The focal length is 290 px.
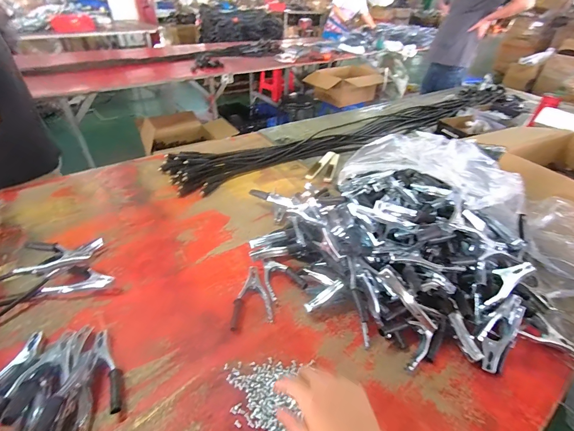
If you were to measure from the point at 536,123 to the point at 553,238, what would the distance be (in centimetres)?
67.1

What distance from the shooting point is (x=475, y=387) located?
1.641 ft

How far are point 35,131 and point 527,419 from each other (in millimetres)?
1500

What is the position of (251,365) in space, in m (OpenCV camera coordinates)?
(-0.061, 0.262, 0.504)

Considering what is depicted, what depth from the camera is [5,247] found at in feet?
2.281

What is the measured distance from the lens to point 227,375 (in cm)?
49.0

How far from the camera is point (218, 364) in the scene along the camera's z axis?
19.93 inches

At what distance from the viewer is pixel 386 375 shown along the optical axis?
51.0 cm

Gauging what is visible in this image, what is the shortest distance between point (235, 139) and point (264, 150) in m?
0.234

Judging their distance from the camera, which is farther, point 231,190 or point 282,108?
point 282,108

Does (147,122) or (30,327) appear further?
(147,122)

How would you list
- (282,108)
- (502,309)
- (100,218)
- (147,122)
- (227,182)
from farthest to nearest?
1. (282,108)
2. (147,122)
3. (227,182)
4. (100,218)
5. (502,309)

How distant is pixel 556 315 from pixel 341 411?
589 mm

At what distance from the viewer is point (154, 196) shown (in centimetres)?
89.0

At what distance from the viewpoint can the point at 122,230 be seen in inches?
29.96

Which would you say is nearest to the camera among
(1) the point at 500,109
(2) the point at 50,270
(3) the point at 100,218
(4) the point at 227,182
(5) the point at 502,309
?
(5) the point at 502,309

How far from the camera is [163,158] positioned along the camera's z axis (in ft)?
3.439

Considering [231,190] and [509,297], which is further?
[231,190]

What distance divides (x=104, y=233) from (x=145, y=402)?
0.452 m

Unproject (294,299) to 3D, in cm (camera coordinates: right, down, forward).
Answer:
(1.7, 18.0, 62.1)

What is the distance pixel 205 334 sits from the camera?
0.548 m

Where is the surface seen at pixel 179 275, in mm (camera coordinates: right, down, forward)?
(-247, 136, 659)

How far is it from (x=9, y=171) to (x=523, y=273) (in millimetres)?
1496
